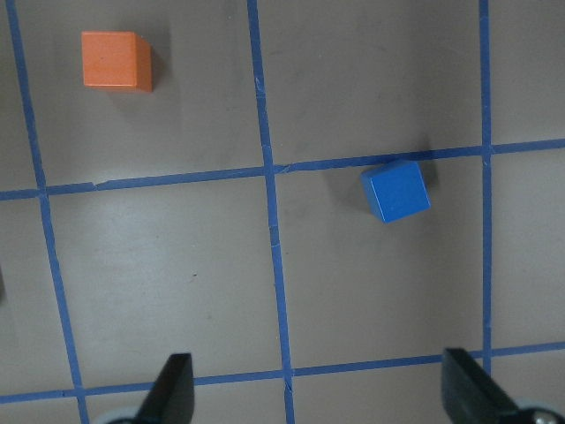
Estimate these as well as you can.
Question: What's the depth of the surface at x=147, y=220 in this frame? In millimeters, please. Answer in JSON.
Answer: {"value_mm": 449}

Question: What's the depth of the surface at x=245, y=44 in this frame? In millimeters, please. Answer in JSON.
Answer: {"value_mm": 421}

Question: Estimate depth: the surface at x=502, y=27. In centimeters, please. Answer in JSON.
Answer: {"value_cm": 42.4}

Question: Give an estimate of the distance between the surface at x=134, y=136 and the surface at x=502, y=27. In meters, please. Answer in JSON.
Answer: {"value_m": 0.401}

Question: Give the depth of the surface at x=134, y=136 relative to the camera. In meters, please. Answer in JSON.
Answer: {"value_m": 0.434}

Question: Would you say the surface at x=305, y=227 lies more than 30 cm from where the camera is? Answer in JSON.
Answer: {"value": true}

